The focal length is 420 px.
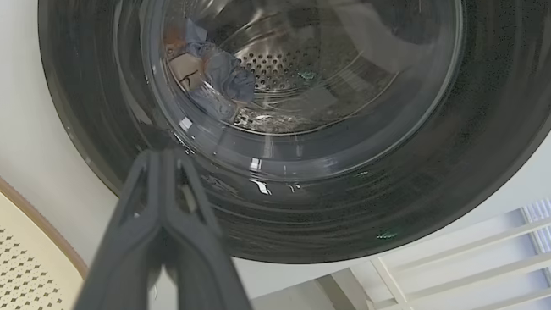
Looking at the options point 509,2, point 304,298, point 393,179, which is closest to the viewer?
point 509,2

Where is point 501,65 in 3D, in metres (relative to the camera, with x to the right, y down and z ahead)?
(0.184, -0.076, 0.381)

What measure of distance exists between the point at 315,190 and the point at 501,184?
0.167 meters

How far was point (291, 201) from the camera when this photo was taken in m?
0.466

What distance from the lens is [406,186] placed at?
0.447m

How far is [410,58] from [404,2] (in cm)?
5.3

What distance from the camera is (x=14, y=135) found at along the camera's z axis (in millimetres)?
430

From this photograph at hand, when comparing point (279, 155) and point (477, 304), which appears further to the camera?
point (477, 304)

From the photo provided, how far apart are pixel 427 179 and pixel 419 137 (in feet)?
0.134

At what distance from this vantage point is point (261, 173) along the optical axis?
480 millimetres

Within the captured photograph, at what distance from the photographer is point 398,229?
0.468 metres

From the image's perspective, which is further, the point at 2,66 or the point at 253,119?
the point at 253,119

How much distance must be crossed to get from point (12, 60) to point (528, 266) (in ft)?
4.759

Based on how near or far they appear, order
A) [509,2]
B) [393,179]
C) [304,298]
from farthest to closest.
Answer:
[304,298] → [393,179] → [509,2]

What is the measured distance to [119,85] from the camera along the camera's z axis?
14.70 inches

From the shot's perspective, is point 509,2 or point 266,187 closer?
point 509,2

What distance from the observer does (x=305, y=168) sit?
47.9 centimetres

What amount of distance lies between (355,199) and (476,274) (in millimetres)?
1111

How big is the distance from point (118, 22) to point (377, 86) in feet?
0.859

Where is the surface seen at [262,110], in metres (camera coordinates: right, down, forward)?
(-0.014, -0.050, 0.481)

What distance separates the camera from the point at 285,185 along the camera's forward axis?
18.53 inches

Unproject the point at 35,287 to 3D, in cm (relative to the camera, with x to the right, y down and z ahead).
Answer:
(-27.6, 15.9, 45.9)

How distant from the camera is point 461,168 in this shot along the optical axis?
1.422 ft
